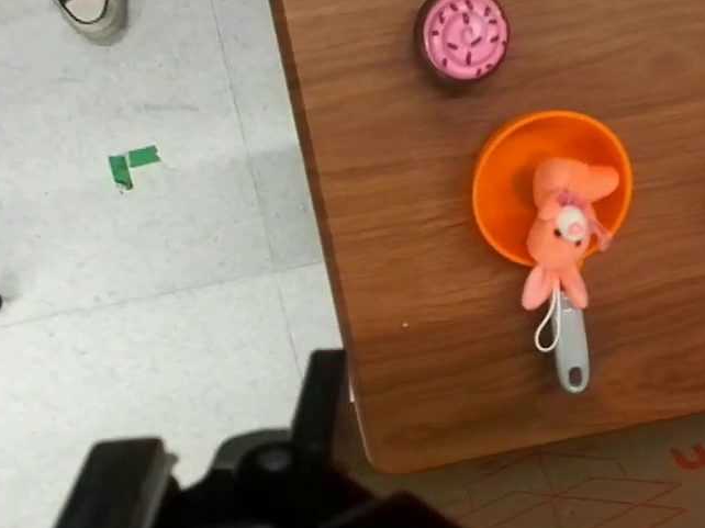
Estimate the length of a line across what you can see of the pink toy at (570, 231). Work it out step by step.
Real size ≈ 7.4 cm
Endpoints: (564, 294), (578, 162)
Size in the image = √((578 − 564)² + (294 − 162)²) = 133 px
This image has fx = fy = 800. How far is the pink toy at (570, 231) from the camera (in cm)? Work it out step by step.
Distance = focal length × real size / size in the image = 800 × 7.4 / 133 = 44.5 cm
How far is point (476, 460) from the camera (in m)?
0.517
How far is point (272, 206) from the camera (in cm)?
121.4
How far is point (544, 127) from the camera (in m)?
0.446
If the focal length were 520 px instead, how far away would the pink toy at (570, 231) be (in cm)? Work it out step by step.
Distance = focal length × real size / size in the image = 520 × 7.4 / 133 = 28.9 cm
